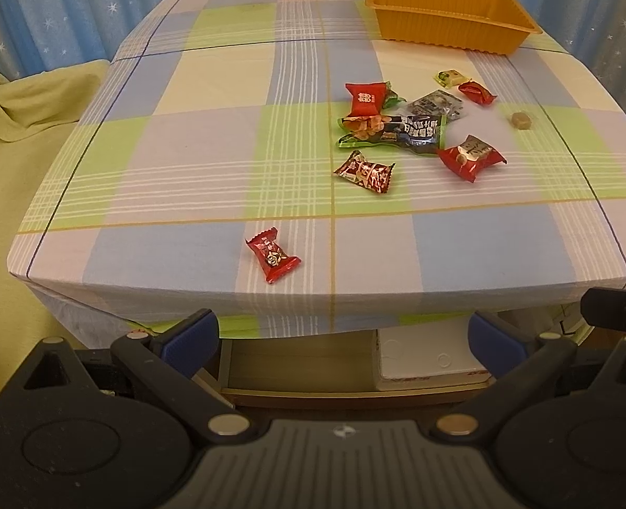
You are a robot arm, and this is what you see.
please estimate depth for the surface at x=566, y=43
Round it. 87 centimetres
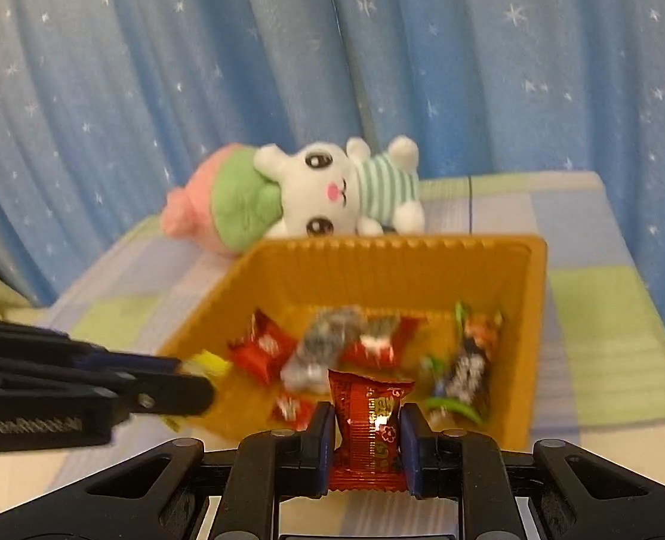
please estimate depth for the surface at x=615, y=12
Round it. 47 centimetres
